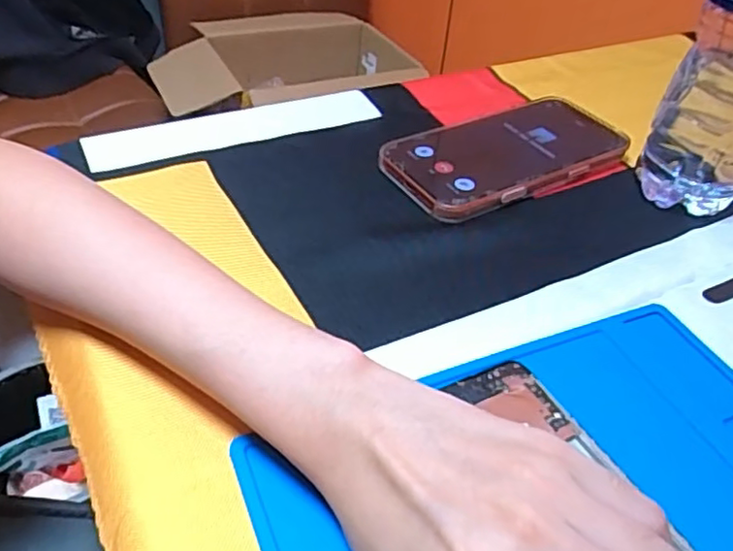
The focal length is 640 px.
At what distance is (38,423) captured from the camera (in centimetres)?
84.2

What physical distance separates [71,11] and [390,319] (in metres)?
1.133

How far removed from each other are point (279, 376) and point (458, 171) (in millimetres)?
219

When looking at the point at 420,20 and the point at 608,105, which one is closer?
the point at 608,105

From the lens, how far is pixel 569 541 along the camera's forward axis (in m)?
0.175

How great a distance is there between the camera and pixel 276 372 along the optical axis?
23.1cm

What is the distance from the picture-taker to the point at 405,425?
0.217 metres

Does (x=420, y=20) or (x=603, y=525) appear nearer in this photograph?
(x=603, y=525)

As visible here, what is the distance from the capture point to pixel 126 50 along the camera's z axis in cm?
120.1

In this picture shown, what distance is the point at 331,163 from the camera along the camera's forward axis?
16.68 inches

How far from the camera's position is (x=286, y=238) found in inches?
14.08

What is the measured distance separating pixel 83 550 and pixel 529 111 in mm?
427

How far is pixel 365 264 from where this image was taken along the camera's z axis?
1.145 ft

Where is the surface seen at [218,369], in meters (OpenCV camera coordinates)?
(-0.055, 0.035, 0.238)

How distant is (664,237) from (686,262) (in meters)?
0.024

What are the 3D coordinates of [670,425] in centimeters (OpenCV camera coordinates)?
(13.3, 6.6, 28.1)

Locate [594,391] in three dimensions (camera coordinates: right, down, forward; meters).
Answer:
(0.104, 0.053, 0.291)

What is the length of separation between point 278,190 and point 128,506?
21.2cm

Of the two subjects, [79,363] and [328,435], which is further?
[79,363]

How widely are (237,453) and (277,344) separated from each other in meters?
0.050

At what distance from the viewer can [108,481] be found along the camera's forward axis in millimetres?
251

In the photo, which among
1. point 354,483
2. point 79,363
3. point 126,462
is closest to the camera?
point 354,483

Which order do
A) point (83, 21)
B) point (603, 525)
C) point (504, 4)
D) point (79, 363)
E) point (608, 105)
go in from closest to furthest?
point (603, 525), point (79, 363), point (608, 105), point (83, 21), point (504, 4)
